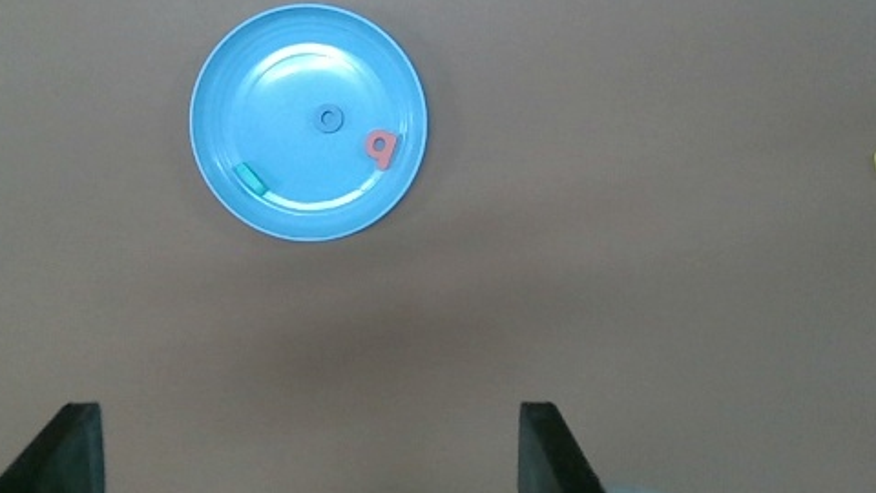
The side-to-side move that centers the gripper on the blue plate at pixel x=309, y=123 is 1.3 inches to the left.
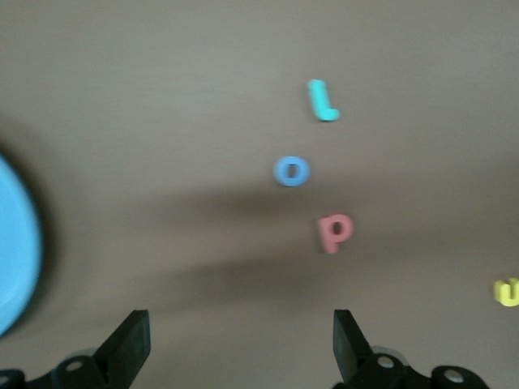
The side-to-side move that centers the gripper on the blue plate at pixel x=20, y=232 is 6.8 inches to the left.
